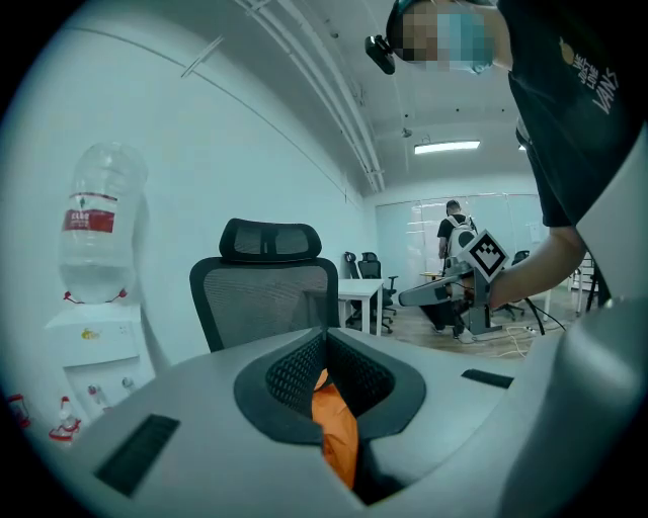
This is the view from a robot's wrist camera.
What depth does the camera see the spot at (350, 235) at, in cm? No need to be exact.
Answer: ~260 cm
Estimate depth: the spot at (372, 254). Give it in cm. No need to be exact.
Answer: ~259 cm
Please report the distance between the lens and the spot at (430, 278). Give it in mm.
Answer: ~2840 mm
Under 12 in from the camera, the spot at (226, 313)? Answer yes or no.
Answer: no
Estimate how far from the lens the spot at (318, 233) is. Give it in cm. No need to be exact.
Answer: ~168 cm
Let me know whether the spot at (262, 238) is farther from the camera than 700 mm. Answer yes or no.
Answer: no
